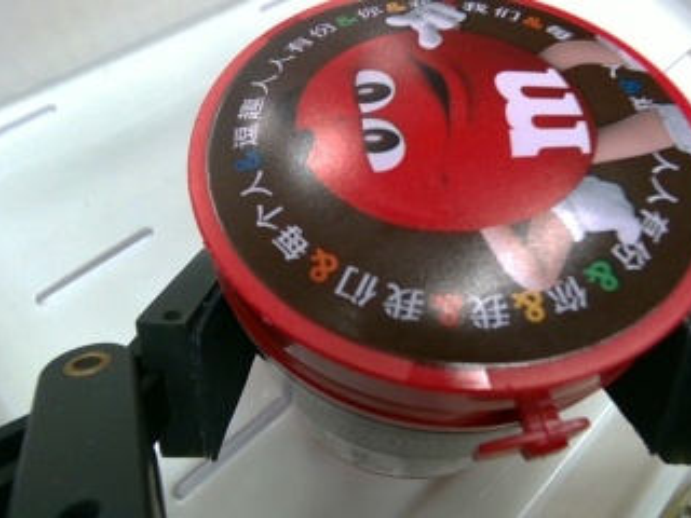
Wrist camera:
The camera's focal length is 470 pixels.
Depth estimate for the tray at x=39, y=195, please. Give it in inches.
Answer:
5.8 in
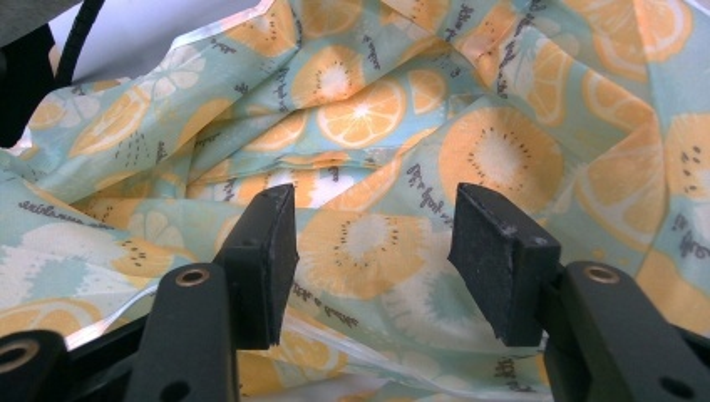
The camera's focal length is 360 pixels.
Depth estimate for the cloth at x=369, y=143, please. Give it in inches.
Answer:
7.6 in
